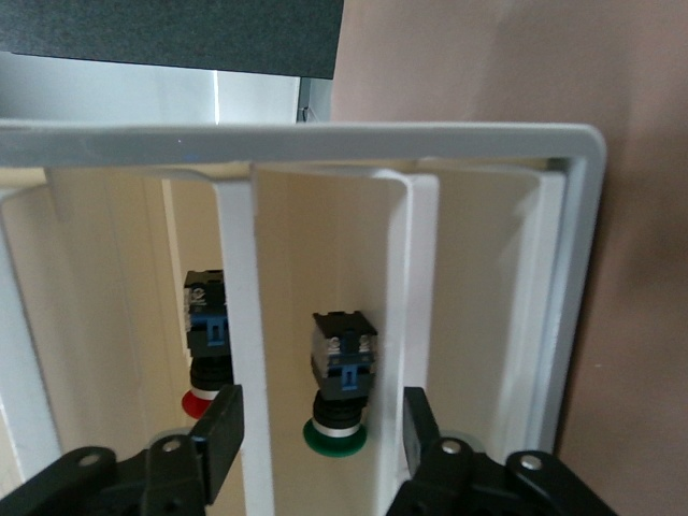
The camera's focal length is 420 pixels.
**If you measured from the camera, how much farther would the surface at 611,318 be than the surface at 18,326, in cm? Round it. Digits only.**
7

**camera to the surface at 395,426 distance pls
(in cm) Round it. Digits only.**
18

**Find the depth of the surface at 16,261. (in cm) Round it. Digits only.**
12

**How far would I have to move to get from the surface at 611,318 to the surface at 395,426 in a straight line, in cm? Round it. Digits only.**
11

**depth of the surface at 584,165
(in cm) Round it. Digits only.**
17

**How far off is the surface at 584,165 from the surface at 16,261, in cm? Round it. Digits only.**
21

